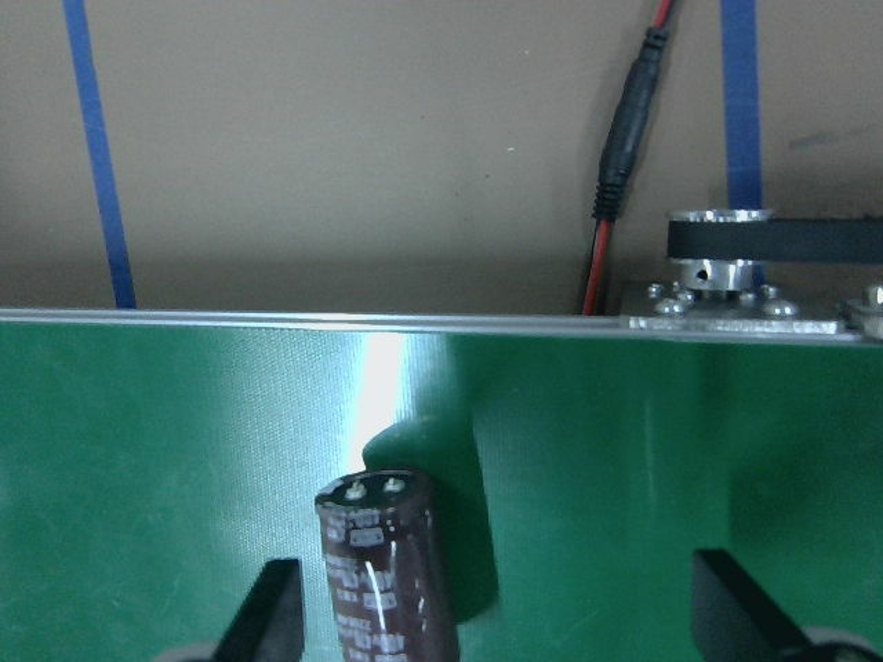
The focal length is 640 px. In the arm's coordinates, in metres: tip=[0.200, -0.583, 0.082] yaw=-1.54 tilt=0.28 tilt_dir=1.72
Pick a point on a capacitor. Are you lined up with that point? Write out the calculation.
Capacitor: pixel (393, 617)
Where the gripper would land: (503, 541)
Gap right in the picture ≈ -0.024 m
Gap up in the picture ≈ -0.013 m
Picture right, in the arm's axes = (cos(yaw), sin(yaw)) = (cos(-1.54), sin(-1.54)) = (0.031, -1.000)
Picture up, in the arm's axes = (-sin(yaw), cos(yaw)) = (1.000, 0.031)
Move = gap right * picture right + gap up * picture up = -0.024 * (0.031, -1.000) + (-0.013) * (1.000, 0.031) = (-0.014, 0.024) m
New position = tip + move = (0.200, -0.583) + (-0.014, 0.024) = (0.186, -0.559) m
Length of the move = sqrt((-0.014)^2 + 0.024^2) = 0.028 m
Lined up (within 0.02 m)? 0.028 >= 0.02, so no
